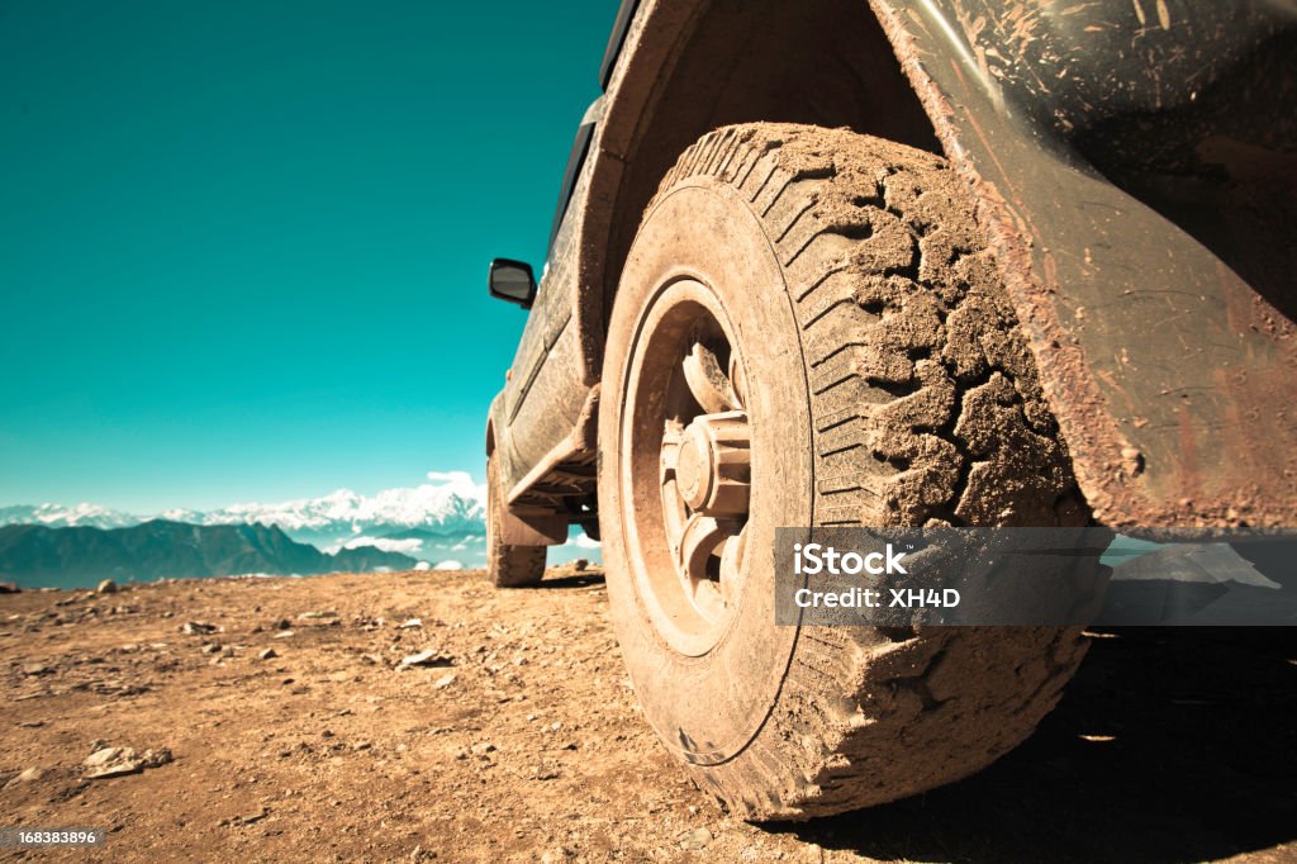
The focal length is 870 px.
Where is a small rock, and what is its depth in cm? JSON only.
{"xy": [122, 762], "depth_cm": 110.6}
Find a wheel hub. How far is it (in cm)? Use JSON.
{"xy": [714, 465], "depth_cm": 92.5}
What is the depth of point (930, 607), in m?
0.650
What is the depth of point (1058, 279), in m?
0.573
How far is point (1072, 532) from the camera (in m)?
0.666
